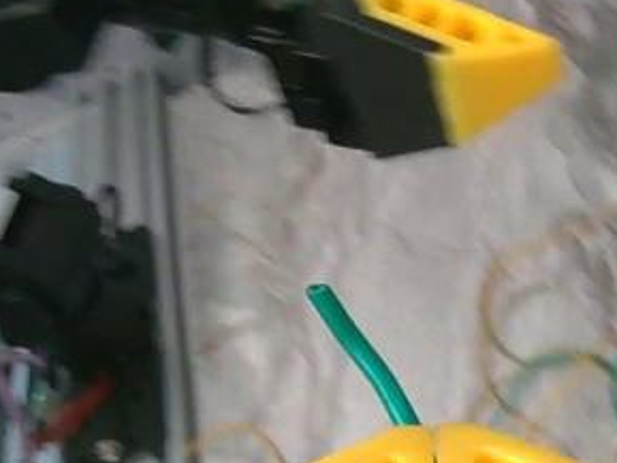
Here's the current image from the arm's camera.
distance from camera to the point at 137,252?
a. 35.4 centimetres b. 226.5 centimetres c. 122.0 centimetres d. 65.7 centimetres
d. 65.7 centimetres
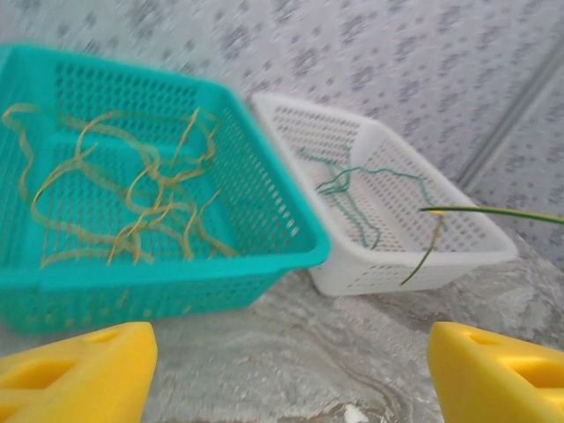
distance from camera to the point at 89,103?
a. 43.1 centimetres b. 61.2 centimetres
a. 43.1 centimetres
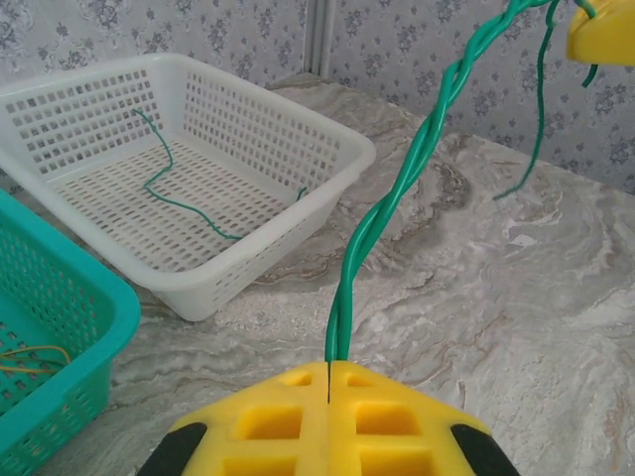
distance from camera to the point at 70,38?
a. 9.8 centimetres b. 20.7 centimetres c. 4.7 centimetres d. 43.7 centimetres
d. 43.7 centimetres
